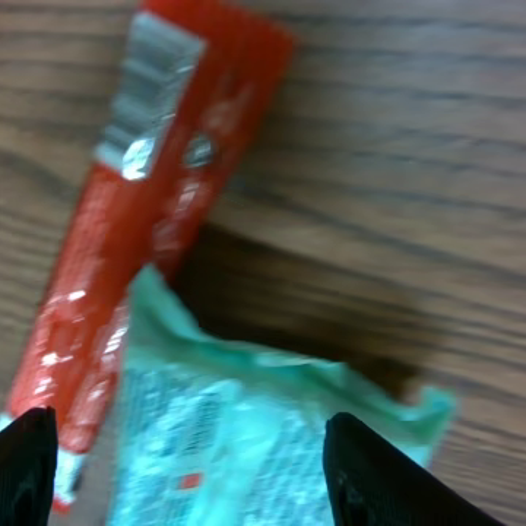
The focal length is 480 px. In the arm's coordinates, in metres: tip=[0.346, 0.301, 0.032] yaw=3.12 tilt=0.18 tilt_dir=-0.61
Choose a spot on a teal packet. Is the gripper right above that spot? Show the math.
Teal packet: at (225, 402)
Where the gripper would land: (202, 400)
Offset right in the image ≈ 0.005 m
Offset up in the image ≈ 0.000 m
Image right, in the arm's axes = (cos(yaw), sin(yaw)) = (cos(3.12), sin(3.12)) = (-1.000, 0.022)
Image up, in the arm's axes = (-sin(yaw), cos(yaw)) = (-0.022, -1.000)
Move = offset right × image right + offset up × image up = 0.005 × (-1.000, 0.022) + 0.000 × (-0.022, -1.000) = (-0.005, 0.000) m
Goal = tip + move = (0.346, 0.301) + (-0.005, 0.000) = (0.341, 0.301) m
Distance to move = √((-0.005)² + 0.000²) = 0.005 m
Lined up (within 0.02 m)? 0.005 < 0.02, so yes
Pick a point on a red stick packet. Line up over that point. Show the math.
Red stick packet: at (206, 59)
Where the gripper would land: (202, 400)
Offset right in the image ≈ -0.002 m
Offset up in the image ≈ 0.072 m
Image right, in the arm's axes = (cos(yaw), sin(yaw)) = (cos(3.12), sin(3.12)) = (-1.000, 0.022)
Image up, in the arm's axes = (-sin(yaw), cos(yaw)) = (-0.022, -1.000)
Move = offset right × image right + offset up × image up = -0.002 × (-1.000, 0.022) + 0.072 × (-0.022, -1.000) = (0.000, -0.072) m
Goal = tip + move = (0.346, 0.301) + (0.000, -0.072) = (0.346, 0.229) m
Distance to move = √(0.000² + (-0.072)²) = 0.072 m
Already lined up (within 0.02 m)? 0.072 ≥ 0.02, so no
